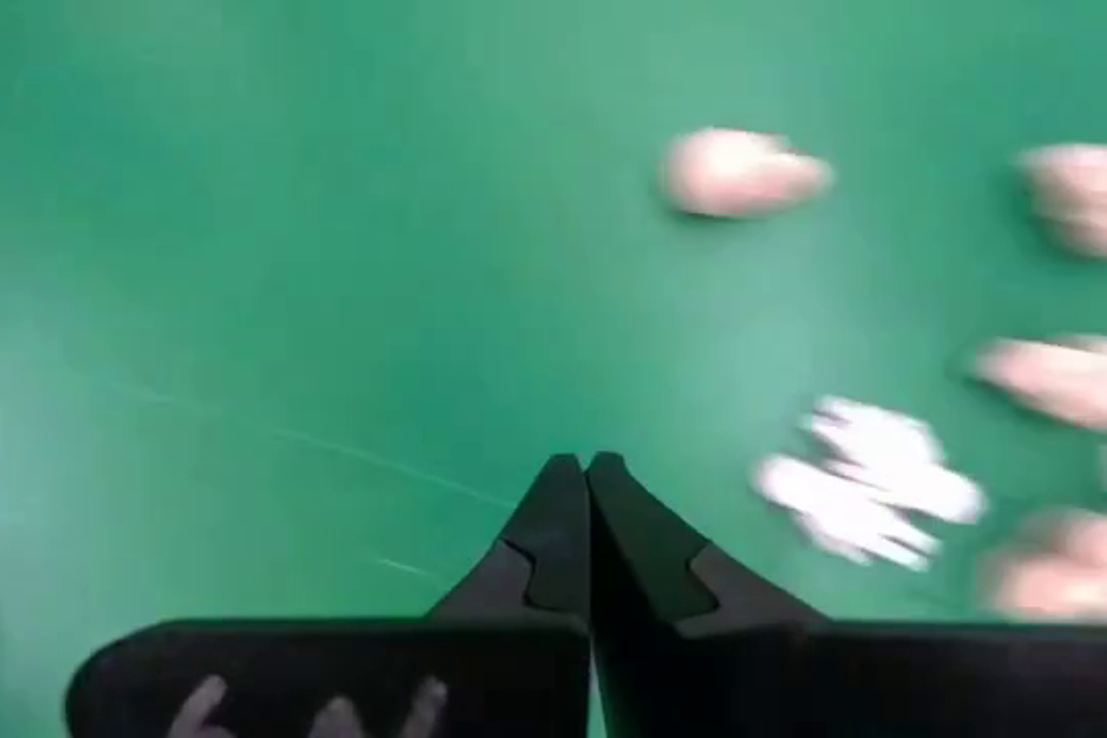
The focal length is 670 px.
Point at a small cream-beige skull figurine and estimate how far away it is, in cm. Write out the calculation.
Pixel: (1101, 187)
Opposite edges: (1097, 144), (1097, 255)
Size in pixels = 255 - 144 = 111 px
Real size ≈ 2.6 cm
Distance = focal length × real size / size in pixels = 670 × 2.6 / 111 = 15.7 cm
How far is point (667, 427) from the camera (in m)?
0.172
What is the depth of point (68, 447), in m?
0.178
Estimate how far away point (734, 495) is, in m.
0.170
